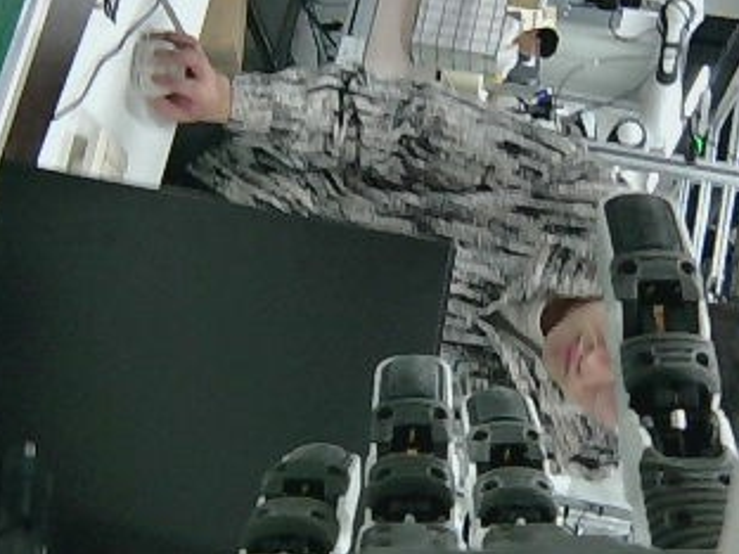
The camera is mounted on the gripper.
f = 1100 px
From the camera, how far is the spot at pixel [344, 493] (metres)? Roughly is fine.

0.21 metres

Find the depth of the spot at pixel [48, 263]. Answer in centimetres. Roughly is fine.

71 centimetres

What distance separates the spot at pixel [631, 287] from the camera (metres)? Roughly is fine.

0.21 metres

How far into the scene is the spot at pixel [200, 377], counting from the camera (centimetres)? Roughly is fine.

71 centimetres

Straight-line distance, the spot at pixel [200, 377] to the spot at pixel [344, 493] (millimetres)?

508 millimetres

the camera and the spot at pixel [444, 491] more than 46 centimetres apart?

nope

